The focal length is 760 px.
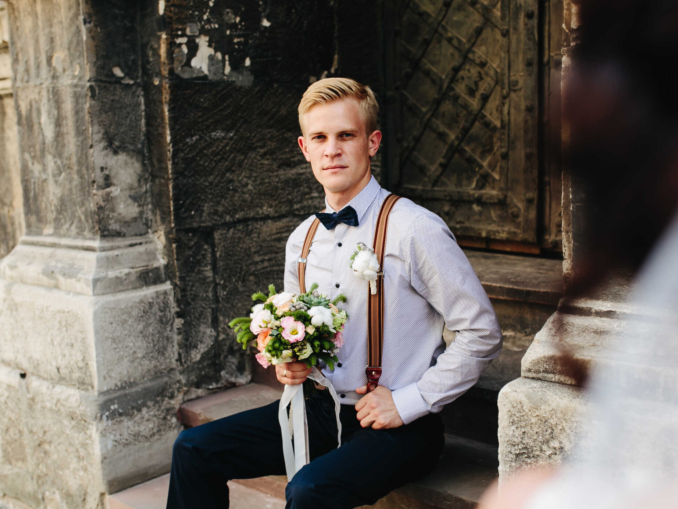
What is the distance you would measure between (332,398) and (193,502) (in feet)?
1.70

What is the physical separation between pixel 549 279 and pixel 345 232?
1.10m

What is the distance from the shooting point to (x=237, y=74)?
321 cm

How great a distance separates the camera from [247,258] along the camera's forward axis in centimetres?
339

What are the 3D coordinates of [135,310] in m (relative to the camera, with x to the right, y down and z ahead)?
(-0.81, 0.23, 3.07)

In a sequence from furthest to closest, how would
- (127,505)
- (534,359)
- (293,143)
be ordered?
1. (293,143)
2. (127,505)
3. (534,359)

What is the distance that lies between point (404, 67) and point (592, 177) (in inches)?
129

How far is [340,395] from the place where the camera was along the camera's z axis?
89.8 inches

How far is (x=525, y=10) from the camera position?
10.4 feet

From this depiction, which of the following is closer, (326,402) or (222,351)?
(326,402)

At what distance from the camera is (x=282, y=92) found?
133 inches

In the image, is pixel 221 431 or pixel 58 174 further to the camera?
pixel 58 174

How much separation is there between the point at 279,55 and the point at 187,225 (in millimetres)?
857

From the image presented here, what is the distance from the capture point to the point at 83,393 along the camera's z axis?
9.91 ft

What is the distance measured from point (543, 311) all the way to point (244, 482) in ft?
4.51

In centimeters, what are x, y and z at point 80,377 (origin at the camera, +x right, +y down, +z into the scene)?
(-101, 48, 304)

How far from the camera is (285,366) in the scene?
2.11 metres

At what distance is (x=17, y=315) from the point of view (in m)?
3.28

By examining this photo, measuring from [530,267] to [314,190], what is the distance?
1.07 metres

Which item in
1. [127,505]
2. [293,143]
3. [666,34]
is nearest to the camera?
[666,34]

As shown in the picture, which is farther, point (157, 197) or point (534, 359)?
point (157, 197)

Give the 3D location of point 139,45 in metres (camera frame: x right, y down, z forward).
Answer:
(-0.80, -0.84, 3.10)

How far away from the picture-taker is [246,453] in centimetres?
228
